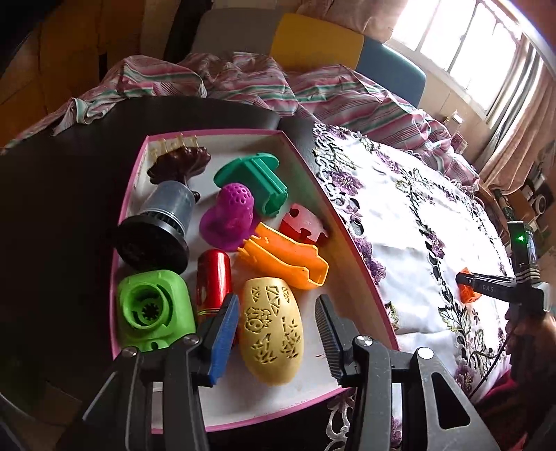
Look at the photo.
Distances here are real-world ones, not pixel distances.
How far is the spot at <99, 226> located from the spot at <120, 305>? 0.128 metres
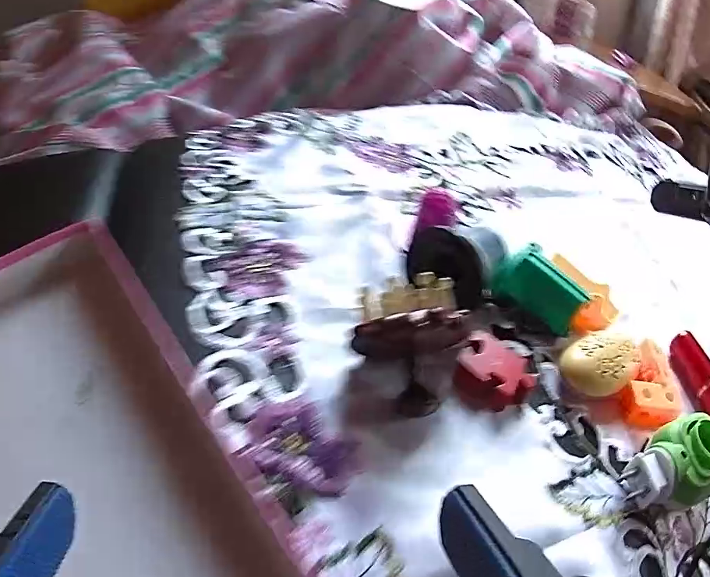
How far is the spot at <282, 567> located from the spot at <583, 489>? 0.168 metres
